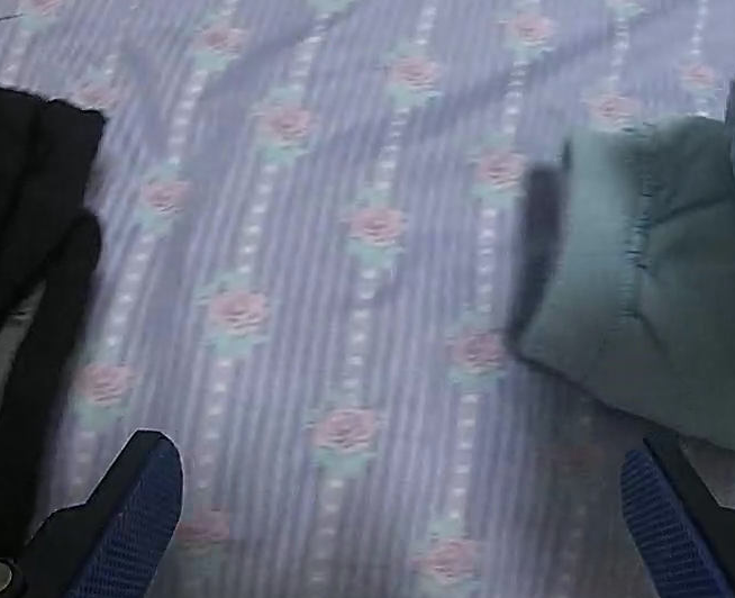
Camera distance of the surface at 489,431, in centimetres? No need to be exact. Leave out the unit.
27
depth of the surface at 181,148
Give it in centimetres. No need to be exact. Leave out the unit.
29
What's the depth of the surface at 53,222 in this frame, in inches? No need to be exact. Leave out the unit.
8
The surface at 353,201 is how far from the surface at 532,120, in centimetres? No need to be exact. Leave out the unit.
9
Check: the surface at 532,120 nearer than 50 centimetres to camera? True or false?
true
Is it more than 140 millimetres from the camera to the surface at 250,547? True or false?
true
